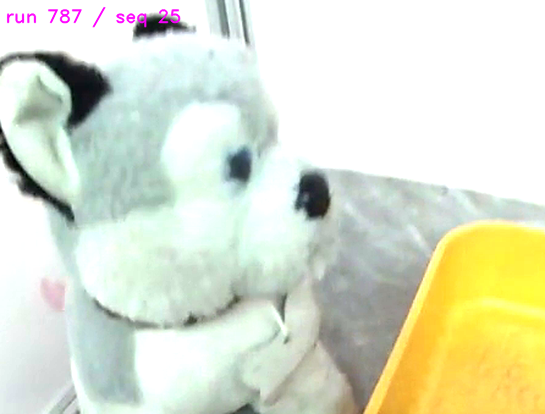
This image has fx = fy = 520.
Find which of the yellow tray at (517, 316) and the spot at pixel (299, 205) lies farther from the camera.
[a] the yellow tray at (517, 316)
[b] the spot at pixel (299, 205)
[a]

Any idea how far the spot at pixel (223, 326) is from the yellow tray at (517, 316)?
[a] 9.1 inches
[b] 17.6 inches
[a]

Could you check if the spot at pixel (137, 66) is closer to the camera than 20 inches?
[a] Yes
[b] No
[a]

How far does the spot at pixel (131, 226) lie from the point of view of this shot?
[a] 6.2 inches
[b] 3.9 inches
[a]

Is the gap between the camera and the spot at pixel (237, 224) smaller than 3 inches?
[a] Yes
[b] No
[b]

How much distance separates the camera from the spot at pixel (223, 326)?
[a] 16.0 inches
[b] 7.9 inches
[b]

